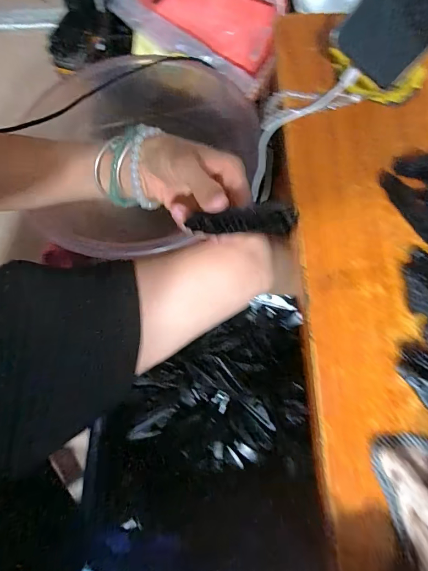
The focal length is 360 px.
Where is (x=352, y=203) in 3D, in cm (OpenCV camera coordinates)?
(13.0, -7.7, 31.7)

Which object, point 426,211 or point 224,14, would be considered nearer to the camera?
point 426,211

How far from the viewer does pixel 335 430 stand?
285 millimetres

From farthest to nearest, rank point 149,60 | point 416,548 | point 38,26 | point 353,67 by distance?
point 38,26 → point 149,60 → point 353,67 → point 416,548

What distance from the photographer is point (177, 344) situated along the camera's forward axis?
47.1cm

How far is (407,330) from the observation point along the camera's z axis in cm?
29.3

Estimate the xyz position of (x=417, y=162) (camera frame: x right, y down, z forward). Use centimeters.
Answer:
(19.3, -11.6, 31.0)

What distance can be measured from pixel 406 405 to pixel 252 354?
0.34 meters

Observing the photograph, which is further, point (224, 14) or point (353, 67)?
point (224, 14)

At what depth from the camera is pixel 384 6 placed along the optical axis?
10.49 inches

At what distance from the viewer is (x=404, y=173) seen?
0.31m

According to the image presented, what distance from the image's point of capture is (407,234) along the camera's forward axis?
0.31 metres

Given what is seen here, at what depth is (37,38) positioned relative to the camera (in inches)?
43.97

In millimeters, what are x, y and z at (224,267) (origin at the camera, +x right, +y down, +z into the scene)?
(15, -26, 435)

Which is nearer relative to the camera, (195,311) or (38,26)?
(195,311)

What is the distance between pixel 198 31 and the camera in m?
0.71

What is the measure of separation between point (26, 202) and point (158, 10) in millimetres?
655

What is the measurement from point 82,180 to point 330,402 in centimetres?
27.9

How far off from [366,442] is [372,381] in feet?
0.14

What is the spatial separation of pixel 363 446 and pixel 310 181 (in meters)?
0.22

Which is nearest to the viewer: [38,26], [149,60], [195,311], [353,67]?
[353,67]

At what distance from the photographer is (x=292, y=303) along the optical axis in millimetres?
619

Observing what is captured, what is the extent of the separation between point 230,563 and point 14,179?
54.0cm
